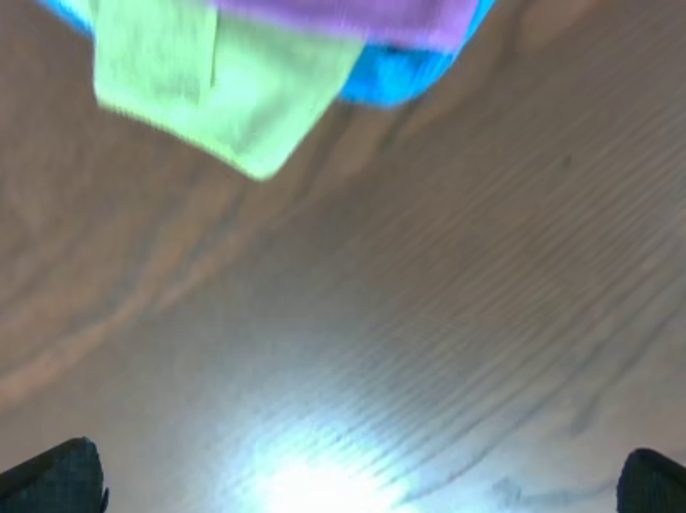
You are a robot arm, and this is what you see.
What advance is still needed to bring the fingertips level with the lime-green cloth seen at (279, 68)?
7.0 in
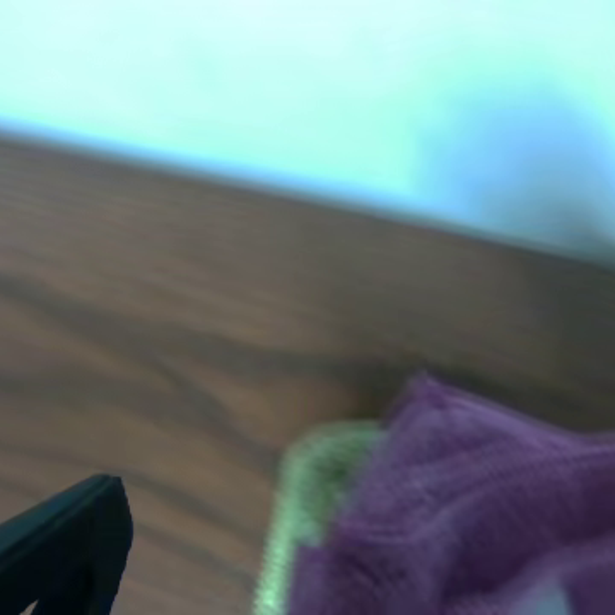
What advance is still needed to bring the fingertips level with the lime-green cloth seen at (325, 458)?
3.0 in
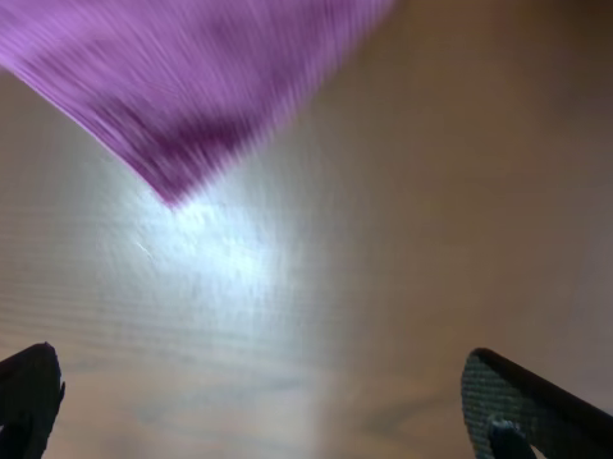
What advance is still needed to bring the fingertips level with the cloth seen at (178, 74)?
3.2 in
